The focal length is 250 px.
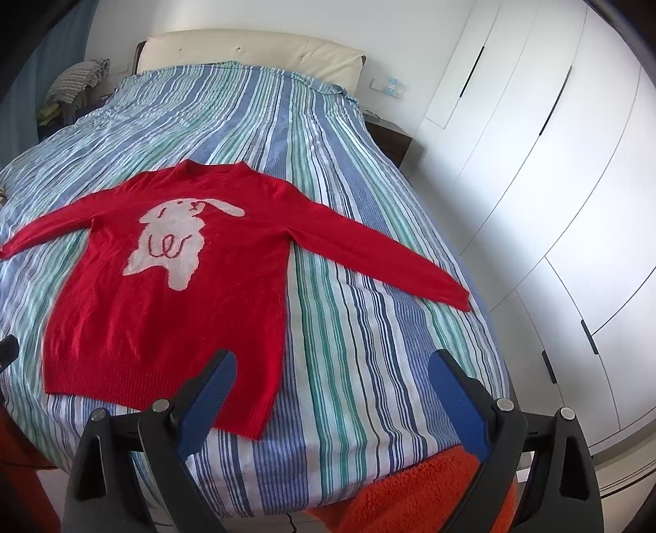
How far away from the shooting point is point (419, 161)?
1.708m

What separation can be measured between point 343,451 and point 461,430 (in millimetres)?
200

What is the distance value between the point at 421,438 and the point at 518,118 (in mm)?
1421

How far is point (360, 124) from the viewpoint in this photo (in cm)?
114.3

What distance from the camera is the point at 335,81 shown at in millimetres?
1272

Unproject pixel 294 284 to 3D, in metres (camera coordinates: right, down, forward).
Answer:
(-0.051, 0.004, 0.352)

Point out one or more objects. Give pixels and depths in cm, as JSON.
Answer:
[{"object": "orange fuzzy fabric", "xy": [410, 492], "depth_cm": 19.5}]

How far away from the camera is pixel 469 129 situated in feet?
3.824

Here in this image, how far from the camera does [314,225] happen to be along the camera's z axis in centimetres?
43.5

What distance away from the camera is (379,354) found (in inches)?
12.28

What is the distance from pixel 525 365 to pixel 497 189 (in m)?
0.849

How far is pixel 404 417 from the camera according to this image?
260 millimetres

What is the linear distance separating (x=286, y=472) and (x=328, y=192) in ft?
1.642

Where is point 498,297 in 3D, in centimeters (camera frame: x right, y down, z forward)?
(78.9, 7.4, 99.3)

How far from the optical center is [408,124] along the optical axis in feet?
5.585

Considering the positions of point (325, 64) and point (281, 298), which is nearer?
point (281, 298)

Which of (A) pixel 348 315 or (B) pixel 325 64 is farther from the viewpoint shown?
(B) pixel 325 64

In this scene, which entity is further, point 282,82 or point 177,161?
point 282,82
